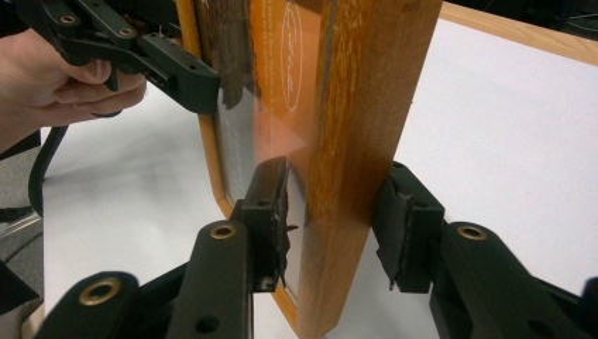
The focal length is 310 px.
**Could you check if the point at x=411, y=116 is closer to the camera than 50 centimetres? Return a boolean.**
True

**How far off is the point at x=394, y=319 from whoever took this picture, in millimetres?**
172 millimetres

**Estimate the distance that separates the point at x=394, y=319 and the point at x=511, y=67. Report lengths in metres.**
0.290 metres

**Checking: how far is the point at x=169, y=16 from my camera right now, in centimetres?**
18.2 centimetres

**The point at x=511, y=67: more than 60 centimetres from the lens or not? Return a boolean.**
False

